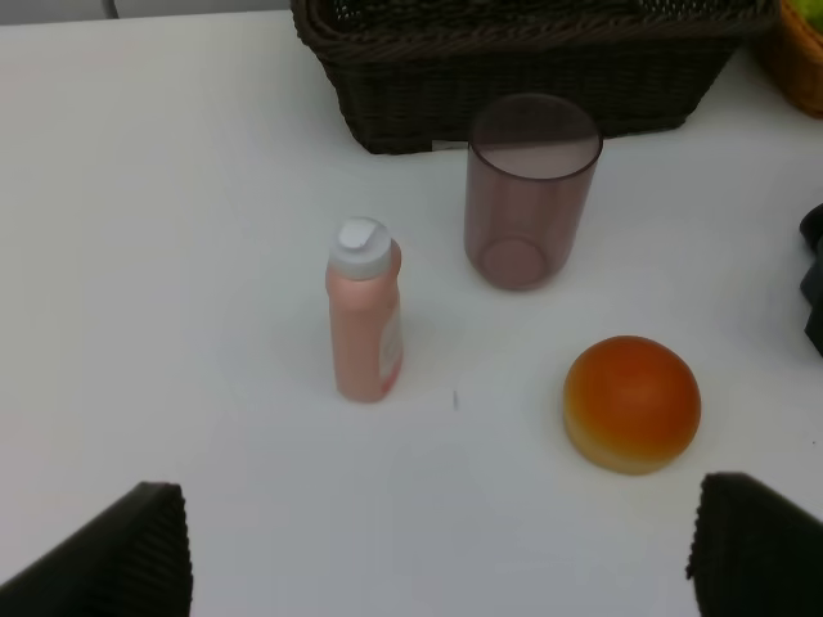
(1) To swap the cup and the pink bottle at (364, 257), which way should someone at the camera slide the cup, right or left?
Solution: Left
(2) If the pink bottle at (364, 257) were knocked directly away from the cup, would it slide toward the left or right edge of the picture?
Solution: Left
